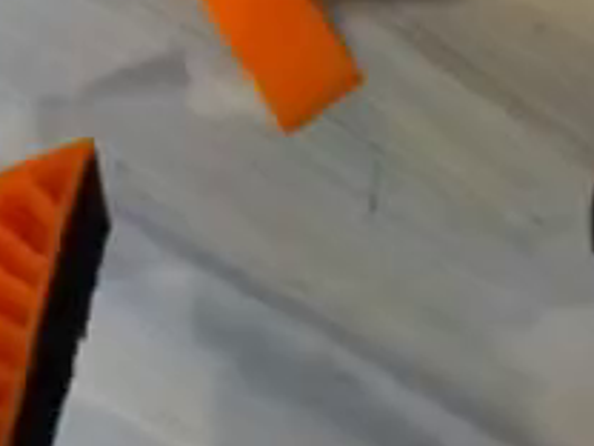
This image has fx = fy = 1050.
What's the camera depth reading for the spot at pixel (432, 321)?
It's roughly 13.0 in from the lens.
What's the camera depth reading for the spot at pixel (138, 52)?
It's roughly 11.5 in from the lens.
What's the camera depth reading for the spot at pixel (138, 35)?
It's roughly 11.4 in from the lens.
